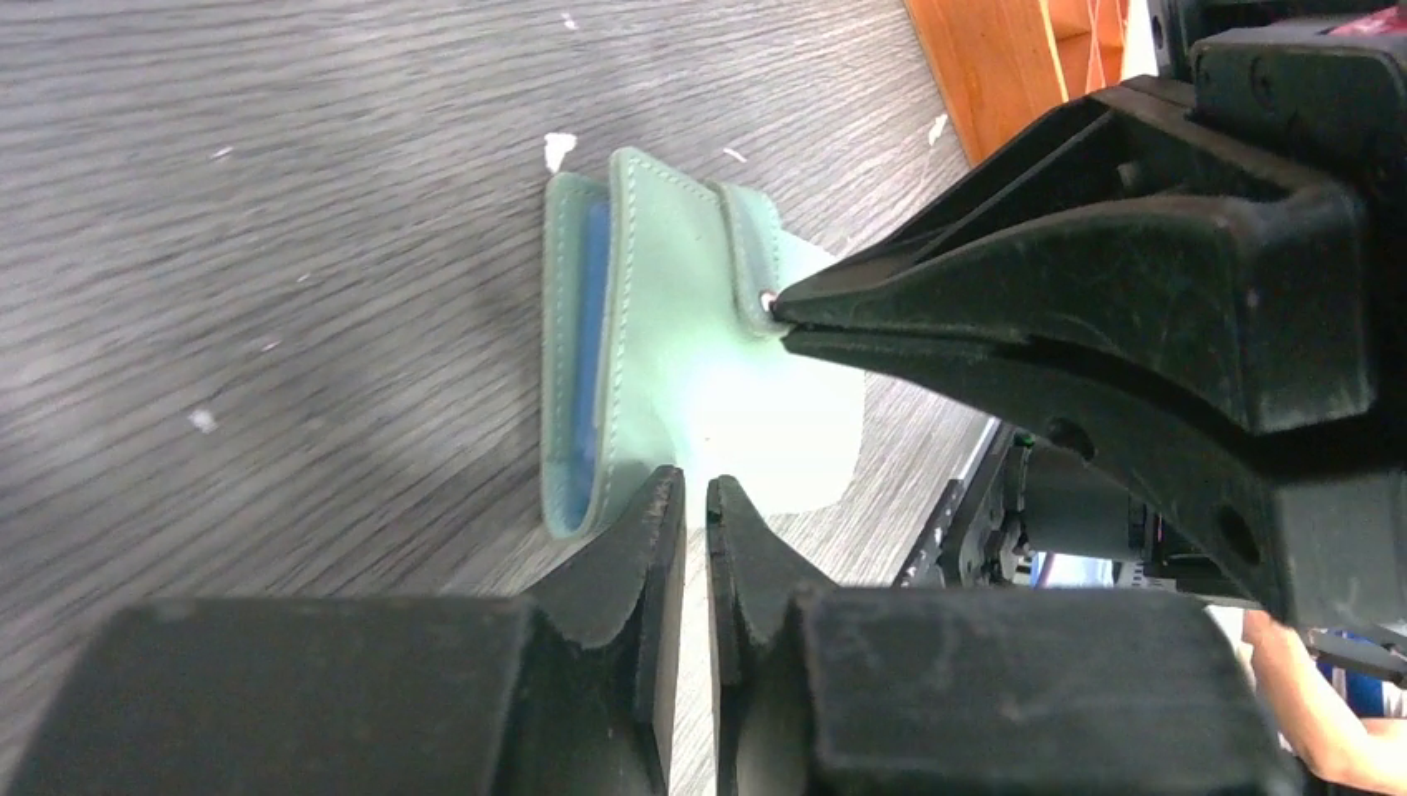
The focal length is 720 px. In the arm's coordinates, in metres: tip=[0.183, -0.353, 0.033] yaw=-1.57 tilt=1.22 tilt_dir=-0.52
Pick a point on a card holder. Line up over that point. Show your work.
Card holder: at (676, 385)
Where the gripper would land: (691, 488)
Gap right in the picture ≈ -0.001 m
Gap up in the picture ≈ 0.021 m
Picture right, in the arm's axes = (cos(yaw), sin(yaw)) = (cos(-1.57), sin(-1.57)) = (0.001, -1.000)
Picture up, in the arm's axes = (-sin(yaw), cos(yaw)) = (1.000, 0.001)
Move = gap right · picture right + gap up · picture up = -0.001 · (0.001, -1.000) + 0.021 · (1.000, 0.001) = (0.021, 0.001) m
Target = tip + move = (0.183, -0.353) + (0.021, 0.001) = (0.204, -0.352) m
Length of the move = √(0.021² + 0.001²) = 0.021 m
Lined up already (within 0.02 m)? 0.021 ≥ 0.02, so no
